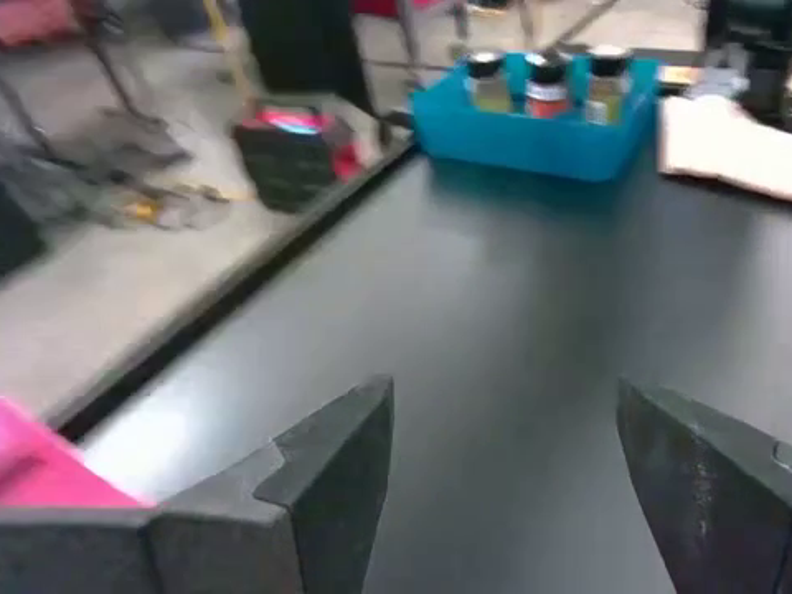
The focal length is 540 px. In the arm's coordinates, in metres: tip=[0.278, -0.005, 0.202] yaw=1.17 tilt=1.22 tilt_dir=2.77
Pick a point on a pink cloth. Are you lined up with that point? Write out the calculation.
Pink cloth: at (0, 462)
Where the gripper would land if it went straight down: below the image
Error right in the image: about -0.338 m
Error up in the image: about 0.131 m
Image right, in the arm's axes = (cos(yaw), sin(yaw)) = (cos(1.17), sin(1.17)) = (0.390, 0.921)
Image up, in the arm's axes = (-sin(yaw), cos(yaw)) = (-0.921, 0.390)
Move = error right * image right + error up * image up = -0.338 * (0.390, 0.921) + 0.131 * (-0.921, 0.390) = (-0.252, -0.260) m
Target = tip + move = (0.278, -0.005) + (-0.252, -0.260) = (0.026, -0.265) m
Distance to move = sqrt((-0.252)^2 + (-0.260)^2) = 0.362 m
Lined up (within 0.02 m)? 0.362 >= 0.02, so no
